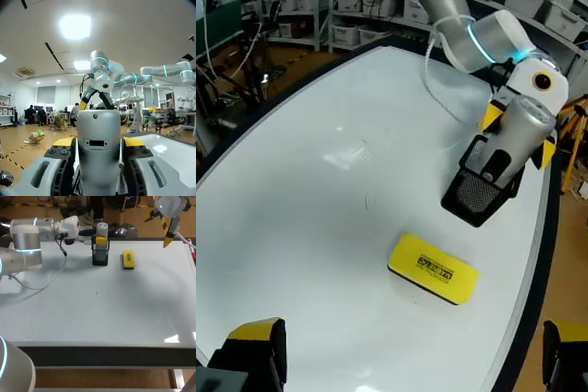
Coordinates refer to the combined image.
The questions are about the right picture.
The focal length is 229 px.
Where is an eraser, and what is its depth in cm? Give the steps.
Pixel: (433, 268)
Edge pixels: (394, 248), (472, 291)
Size in pixels = sqrt((472 - 394)^2 + (291 - 248)^2) = 89 px
True size ≈ 11.1 cm
Distance = focal length * true size / size in pixels = 229 * 11.1 / 89 = 28.6 cm
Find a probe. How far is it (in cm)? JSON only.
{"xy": [523, 133], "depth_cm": 18.3}
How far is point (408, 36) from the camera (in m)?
1.58
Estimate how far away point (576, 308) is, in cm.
116.8
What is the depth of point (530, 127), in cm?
17.5
